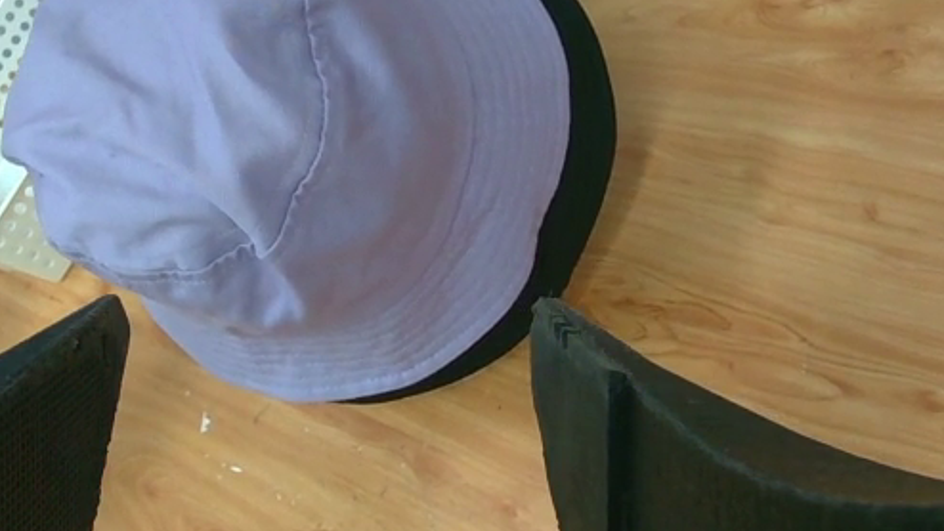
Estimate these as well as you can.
(1) If someone behind the camera can't find the black brim, should I say check to the left or right of the lavender hat?
Solution: right
(2) Which half, bottom or top, does the lavender hat occupy after the frame is given a three-quarter turn clockwise?
Solution: bottom
